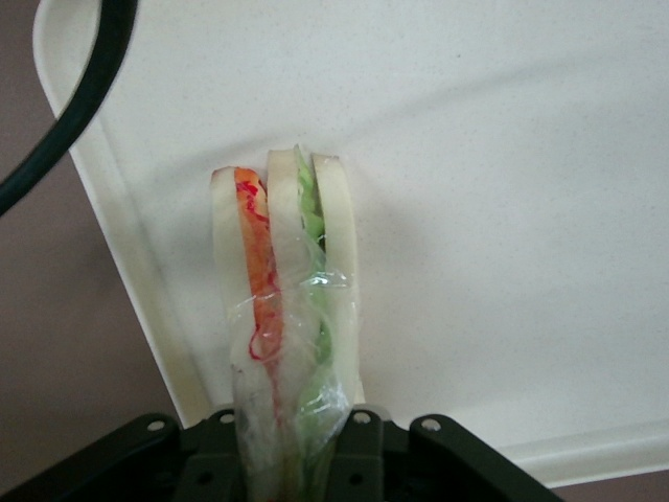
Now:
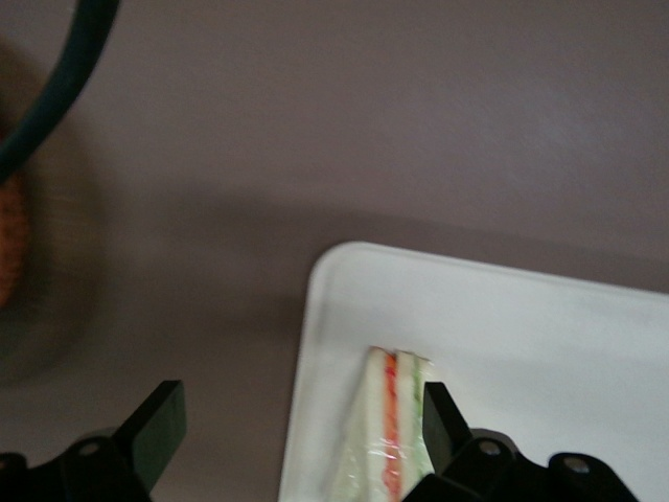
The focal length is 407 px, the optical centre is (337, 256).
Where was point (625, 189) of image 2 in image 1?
out of view
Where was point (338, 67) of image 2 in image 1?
out of view
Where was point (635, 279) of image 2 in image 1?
out of view
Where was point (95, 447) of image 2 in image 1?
on the gripper
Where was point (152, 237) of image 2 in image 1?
out of view
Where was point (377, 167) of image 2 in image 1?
out of view
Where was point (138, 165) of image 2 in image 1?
out of view
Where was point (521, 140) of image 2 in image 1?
out of view
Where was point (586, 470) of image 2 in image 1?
on the gripper
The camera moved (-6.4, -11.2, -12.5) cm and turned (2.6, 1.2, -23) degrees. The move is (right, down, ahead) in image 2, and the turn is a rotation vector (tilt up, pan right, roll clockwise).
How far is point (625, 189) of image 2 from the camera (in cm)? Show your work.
Same point in image 1: out of view, so can't triangulate
Depth ≈ 25.7 cm
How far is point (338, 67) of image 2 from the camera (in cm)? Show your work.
Same point in image 1: out of view, so can't triangulate
Depth ≈ 26.2 cm
